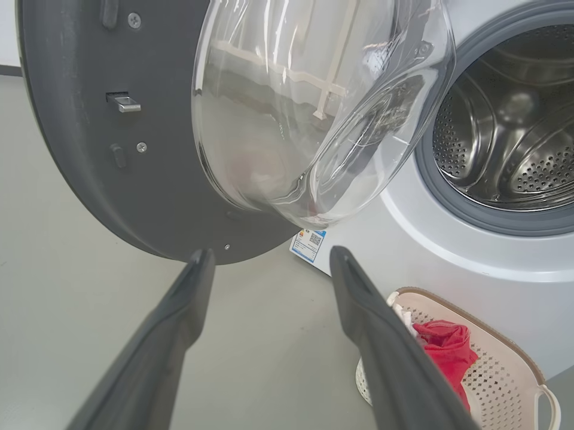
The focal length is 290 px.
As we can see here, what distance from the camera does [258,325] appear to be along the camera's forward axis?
0.577 meters

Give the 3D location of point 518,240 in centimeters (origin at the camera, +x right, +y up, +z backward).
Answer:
(40.2, -4.5, -51.3)

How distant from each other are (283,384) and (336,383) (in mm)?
106

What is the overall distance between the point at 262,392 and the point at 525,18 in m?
0.688

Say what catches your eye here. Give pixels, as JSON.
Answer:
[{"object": "door", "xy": [81, 149]}]

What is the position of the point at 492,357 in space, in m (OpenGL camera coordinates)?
(0.409, -0.283, -0.571)

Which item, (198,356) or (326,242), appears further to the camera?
(326,242)

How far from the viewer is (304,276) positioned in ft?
2.341

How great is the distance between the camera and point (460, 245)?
57.1 centimetres

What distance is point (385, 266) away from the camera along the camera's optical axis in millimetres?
690

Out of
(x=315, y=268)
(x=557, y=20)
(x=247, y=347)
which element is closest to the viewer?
(x=557, y=20)

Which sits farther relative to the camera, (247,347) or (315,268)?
(315,268)

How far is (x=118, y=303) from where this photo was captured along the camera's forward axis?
517mm

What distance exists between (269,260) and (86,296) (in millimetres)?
390

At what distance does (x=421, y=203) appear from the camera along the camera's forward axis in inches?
23.10

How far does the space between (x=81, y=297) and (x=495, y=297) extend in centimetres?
77.0

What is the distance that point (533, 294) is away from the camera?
511mm

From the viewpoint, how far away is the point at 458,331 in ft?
1.817
